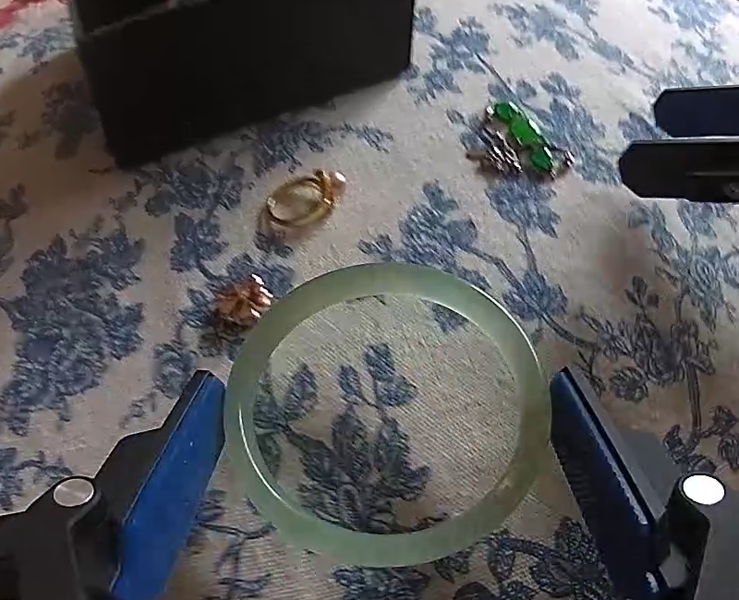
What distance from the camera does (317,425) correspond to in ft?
0.456

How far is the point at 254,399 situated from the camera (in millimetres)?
129

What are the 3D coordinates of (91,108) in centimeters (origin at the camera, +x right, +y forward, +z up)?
(-12.1, 21.5, 7.9)

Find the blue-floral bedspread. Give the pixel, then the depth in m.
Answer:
[714,362], 0.147 m

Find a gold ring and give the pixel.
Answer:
(303, 196)

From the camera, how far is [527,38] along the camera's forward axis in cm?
24.8

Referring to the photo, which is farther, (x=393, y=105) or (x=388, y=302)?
(x=393, y=105)

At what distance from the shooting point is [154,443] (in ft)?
0.286

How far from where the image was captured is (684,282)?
0.164m

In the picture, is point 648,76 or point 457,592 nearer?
point 457,592

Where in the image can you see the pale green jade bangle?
[386,422]

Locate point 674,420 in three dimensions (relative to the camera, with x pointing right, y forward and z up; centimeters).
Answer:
(8.2, 13.7, -3.5)

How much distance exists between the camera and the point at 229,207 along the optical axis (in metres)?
0.181

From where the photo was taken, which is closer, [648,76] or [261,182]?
[261,182]

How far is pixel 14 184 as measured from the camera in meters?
0.188

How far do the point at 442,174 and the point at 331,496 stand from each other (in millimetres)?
114

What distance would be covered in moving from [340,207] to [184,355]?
69 mm

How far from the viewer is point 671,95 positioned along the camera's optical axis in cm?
17.3

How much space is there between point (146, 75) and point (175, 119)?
2.3 centimetres

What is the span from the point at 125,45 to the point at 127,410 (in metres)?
0.109
